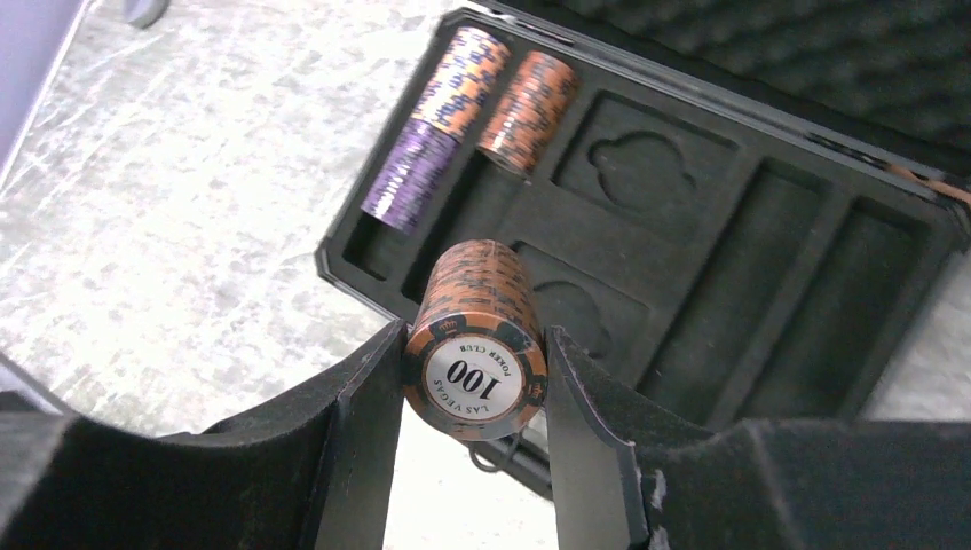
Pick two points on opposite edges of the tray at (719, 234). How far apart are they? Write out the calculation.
True span ≈ 32.4 cm
Edges: (399, 105), (930, 290)
Apparent span = √((930 − 399)² + (290 − 105)²) = 562 px
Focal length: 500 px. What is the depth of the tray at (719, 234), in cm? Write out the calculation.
Depth = focal length × true span ÷ apparent span = 500 × 32.4 ÷ 562 = 28.8 cm
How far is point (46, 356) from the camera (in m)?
0.464
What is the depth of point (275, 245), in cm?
41.4
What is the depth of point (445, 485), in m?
0.355
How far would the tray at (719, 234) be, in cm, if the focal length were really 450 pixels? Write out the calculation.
Depth = focal length × true span ÷ apparent span = 450 × 32.4 ÷ 562 = 25.9 cm
